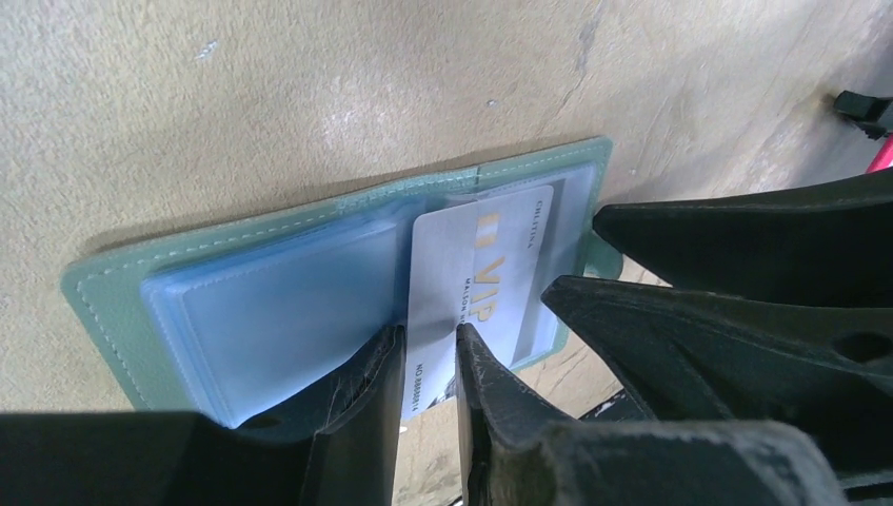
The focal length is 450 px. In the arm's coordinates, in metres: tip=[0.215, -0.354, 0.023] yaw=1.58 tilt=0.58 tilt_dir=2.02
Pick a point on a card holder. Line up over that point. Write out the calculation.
Card holder: at (103, 279)
Going straight down, the gripper lands at: (424, 327)
Gap right in the image ~ -0.076 m
Gap up in the image ~ 0.043 m
Image right, in the arm's axes = (cos(yaw), sin(yaw)) = (cos(1.58), sin(1.58)) = (-0.009, 1.000)
Image up, in the arm's axes = (-sin(yaw), cos(yaw)) = (-1.000, -0.009)
Move = gap right * image right + gap up * image up = -0.076 * (-0.009, 1.000) + 0.043 * (-1.000, -0.009) = (-0.042, -0.076) m
Goal = tip + move = (0.215, -0.354) + (-0.042, -0.076) = (0.173, -0.430) m
Length of the move = sqrt((-0.042)**2 + (-0.076)**2) = 0.087 m
Lined up before the move (within 0.02 m)? 0.087 >= 0.02, so no
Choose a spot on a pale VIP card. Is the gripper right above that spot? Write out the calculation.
Pale VIP card: at (478, 237)
Going straight down, the gripper lands at: (424, 327)
Gap right in the image ~ 0.020 m
Gap up in the image ~ 0.029 m
Image right, in the arm's axes = (cos(yaw), sin(yaw)) = (cos(1.58), sin(1.58)) = (-0.009, 1.000)
Image up, in the arm's axes = (-sin(yaw), cos(yaw)) = (-1.000, -0.009)
Move = gap right * image right + gap up * image up = 0.020 * (-0.009, 1.000) + 0.029 * (-1.000, -0.009) = (-0.029, 0.020) m
Goal = tip + move = (0.215, -0.354) + (-0.029, 0.020) = (0.186, -0.334) m
Length of the move = sqrt((-0.029)**2 + 0.020**2) = 0.035 m
Lined up (within 0.02 m)? 0.035 >= 0.02, so no
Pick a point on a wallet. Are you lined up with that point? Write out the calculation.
Wallet: at (231, 308)
Going straight down, the gripper lands at: (424, 327)
Gap right in the image ~ -0.054 m
Gap up in the image ~ 0.028 m
Image right, in the arm's axes = (cos(yaw), sin(yaw)) = (cos(1.58), sin(1.58)) = (-0.009, 1.000)
Image up, in the arm's axes = (-sin(yaw), cos(yaw)) = (-1.000, -0.009)
Move = gap right * image right + gap up * image up = -0.054 * (-0.009, 1.000) + 0.028 * (-1.000, -0.009) = (-0.028, -0.054) m
Goal = tip + move = (0.215, -0.354) + (-0.028, -0.054) = (0.187, -0.408) m
Length of the move = sqrt((-0.028)**2 + (-0.054)**2) = 0.061 m
Lined up (within 0.02 m)? 0.061 >= 0.02, so no
